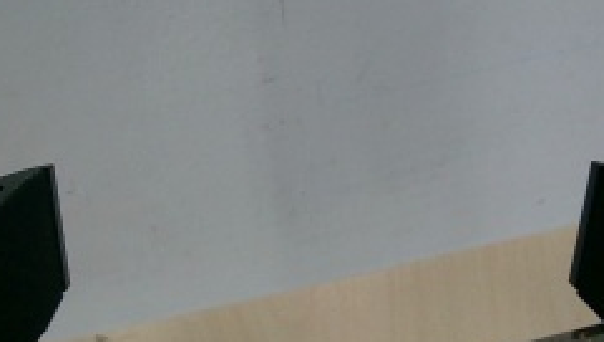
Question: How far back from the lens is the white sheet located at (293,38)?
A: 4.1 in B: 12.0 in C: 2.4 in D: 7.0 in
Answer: B

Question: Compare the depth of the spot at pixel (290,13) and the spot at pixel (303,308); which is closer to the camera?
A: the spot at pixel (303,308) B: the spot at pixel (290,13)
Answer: B

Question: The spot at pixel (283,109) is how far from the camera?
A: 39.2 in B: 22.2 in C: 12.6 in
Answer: C

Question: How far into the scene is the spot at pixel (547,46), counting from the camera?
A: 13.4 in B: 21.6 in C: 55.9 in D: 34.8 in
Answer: A

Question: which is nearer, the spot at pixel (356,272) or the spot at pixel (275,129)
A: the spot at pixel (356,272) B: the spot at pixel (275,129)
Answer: B

